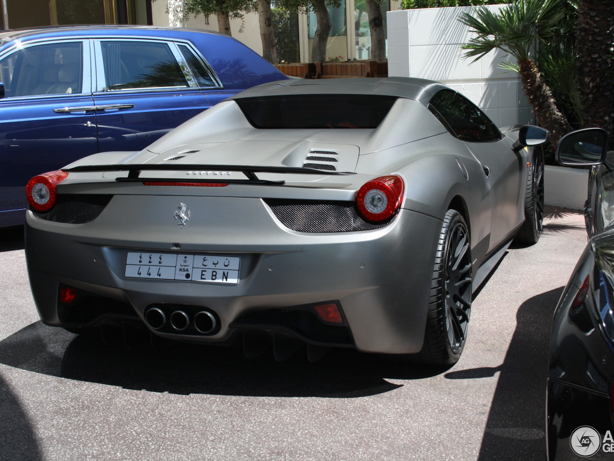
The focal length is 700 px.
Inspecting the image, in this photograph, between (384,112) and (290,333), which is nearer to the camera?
(290,333)

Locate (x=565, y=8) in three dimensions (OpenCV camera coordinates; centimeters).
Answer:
(281, -242, 765)

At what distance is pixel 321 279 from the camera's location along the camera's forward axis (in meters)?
2.65

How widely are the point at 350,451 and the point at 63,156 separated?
386 centimetres

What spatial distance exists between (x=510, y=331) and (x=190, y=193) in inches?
73.3

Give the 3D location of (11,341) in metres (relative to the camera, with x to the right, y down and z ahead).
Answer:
(-1.53, 0.57, 3.62)

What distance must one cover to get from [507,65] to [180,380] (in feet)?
21.3

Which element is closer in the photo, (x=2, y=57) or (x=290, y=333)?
(x=290, y=333)

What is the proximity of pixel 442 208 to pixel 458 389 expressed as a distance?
0.77 metres

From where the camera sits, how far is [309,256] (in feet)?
8.68

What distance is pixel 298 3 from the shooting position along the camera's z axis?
63.9 feet

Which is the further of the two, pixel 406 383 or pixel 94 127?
pixel 94 127

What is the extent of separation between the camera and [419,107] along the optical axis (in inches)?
142

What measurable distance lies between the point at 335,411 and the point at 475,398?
0.59m

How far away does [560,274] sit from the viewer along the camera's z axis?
15.4ft

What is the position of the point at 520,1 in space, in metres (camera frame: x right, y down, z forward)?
(2.23, -2.39, 7.34)

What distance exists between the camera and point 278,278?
266cm

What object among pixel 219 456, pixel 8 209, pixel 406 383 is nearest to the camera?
pixel 219 456

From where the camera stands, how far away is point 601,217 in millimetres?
2937

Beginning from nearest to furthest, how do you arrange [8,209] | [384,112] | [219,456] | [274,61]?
[219,456] < [384,112] < [8,209] < [274,61]

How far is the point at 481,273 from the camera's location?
3871 mm

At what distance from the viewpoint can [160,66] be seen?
6108mm

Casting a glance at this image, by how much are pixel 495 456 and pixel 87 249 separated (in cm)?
178
